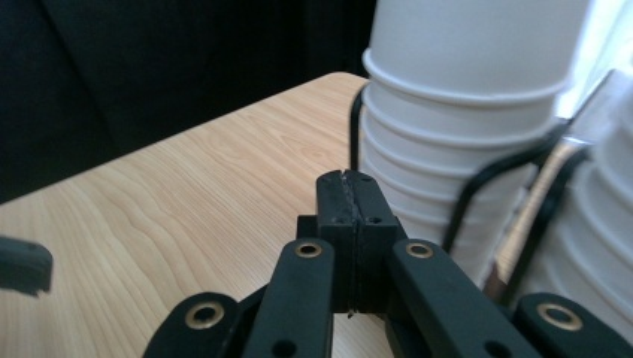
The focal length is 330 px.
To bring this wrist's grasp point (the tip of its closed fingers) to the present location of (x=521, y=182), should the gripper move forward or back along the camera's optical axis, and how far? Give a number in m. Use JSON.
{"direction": "forward", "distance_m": 0.027}

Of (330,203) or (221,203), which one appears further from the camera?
(221,203)

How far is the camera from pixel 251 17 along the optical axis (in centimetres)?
113.8

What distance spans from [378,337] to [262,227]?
0.129 meters

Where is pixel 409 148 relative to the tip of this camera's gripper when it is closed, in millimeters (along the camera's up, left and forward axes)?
(20, -34, 35)

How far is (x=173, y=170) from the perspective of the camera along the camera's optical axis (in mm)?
350

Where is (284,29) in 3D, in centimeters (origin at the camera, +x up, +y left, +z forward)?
(57.2, 12.0, 123.9)

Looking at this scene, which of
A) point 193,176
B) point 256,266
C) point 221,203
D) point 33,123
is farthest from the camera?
point 33,123

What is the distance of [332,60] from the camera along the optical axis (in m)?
1.421

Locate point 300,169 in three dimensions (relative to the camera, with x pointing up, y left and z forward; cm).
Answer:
(0.9, 1.6, 33.9)

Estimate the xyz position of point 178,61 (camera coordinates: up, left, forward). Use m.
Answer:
(0.378, 0.446, 1.048)

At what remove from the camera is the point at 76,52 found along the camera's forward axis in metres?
0.877

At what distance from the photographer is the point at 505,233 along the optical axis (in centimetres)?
16.9

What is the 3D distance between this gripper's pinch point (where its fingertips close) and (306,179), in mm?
214

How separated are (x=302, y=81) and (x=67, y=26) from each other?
806 millimetres

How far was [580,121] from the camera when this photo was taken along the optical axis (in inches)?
60.93

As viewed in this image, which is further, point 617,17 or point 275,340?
point 617,17

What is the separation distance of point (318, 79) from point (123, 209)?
0.345 metres

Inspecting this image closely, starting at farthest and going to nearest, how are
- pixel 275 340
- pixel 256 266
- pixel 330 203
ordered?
pixel 256 266, pixel 330 203, pixel 275 340

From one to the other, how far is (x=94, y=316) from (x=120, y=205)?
12.0 centimetres

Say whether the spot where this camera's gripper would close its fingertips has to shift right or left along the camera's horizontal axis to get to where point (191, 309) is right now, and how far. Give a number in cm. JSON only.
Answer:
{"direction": "left", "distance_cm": 3.0}

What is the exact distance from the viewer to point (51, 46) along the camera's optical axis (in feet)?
2.754

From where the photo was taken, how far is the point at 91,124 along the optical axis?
97.2cm

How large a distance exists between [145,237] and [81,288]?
0.056m

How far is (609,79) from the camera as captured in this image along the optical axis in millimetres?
1840

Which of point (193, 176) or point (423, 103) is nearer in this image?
point (423, 103)
